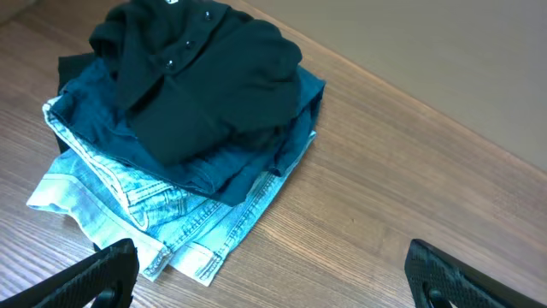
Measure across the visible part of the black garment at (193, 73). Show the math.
Actual span ≈ 21.0 cm
Endpoints: (116, 89), (299, 52)
Span in the image = sqrt((299 - 116)^2 + (89 - 52)^2) = 187 px
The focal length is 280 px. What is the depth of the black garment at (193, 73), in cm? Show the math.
Distance from the camera = focal length * actual span / span in the image = 280 * 21.0 / 187 = 31.4 cm
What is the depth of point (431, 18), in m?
0.43
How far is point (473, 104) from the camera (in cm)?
51.4
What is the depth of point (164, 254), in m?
0.29
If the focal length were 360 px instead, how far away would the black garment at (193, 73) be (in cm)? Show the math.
Distance from the camera = focal length * actual span / span in the image = 360 * 21.0 / 187 = 40.4 cm
